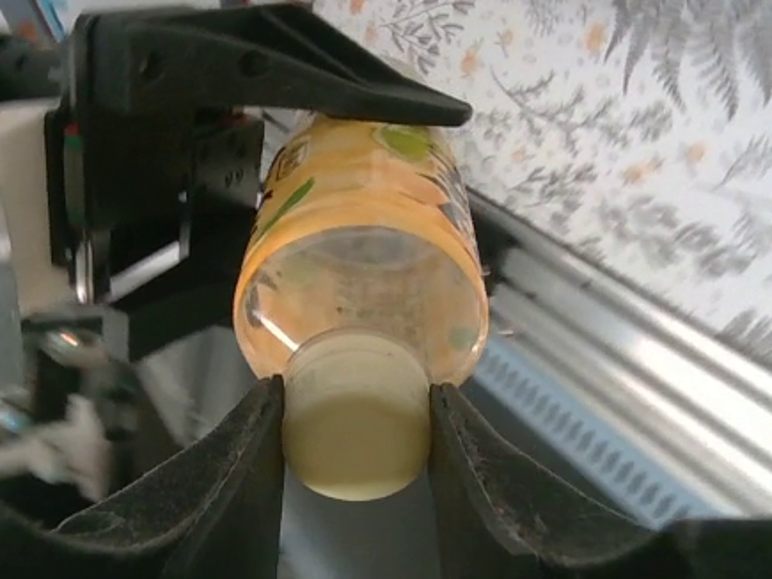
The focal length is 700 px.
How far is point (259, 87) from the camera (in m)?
0.204
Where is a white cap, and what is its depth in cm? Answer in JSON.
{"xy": [357, 389], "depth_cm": 13.7}
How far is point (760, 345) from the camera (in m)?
0.390
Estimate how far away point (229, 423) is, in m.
0.113
